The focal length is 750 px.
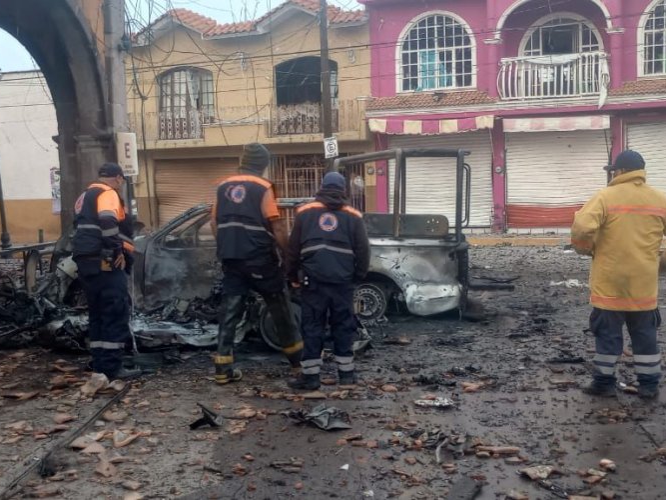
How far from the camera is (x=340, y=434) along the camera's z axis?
16.8ft

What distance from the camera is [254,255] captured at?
6296mm

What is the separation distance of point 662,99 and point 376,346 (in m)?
16.7

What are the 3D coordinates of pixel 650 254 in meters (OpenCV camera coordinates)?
(2.43, 0.03, 5.75)

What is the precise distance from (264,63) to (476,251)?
11.4 m

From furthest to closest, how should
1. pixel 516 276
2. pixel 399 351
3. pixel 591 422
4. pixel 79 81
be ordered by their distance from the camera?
pixel 516 276 → pixel 79 81 → pixel 399 351 → pixel 591 422

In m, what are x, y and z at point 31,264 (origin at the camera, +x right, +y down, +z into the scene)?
(-3.92, 0.19, 9.70)

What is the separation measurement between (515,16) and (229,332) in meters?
19.5

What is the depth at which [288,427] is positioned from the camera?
529 centimetres

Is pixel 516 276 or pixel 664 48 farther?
pixel 664 48

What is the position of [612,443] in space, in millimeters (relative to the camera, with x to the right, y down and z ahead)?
(1826, 1262, 4904)

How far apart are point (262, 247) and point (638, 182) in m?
3.05

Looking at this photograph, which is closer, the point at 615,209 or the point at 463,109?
the point at 615,209

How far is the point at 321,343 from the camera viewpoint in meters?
6.14

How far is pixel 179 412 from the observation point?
5.68 m

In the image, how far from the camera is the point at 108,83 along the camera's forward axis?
34.3ft

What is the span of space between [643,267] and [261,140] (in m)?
20.5

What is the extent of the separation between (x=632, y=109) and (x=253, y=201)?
18232 mm

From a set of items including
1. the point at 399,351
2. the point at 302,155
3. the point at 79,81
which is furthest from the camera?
the point at 302,155

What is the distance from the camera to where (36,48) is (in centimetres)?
1010

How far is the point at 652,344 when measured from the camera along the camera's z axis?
5760mm

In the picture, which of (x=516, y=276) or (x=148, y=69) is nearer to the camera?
(x=516, y=276)

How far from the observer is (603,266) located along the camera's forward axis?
228 inches
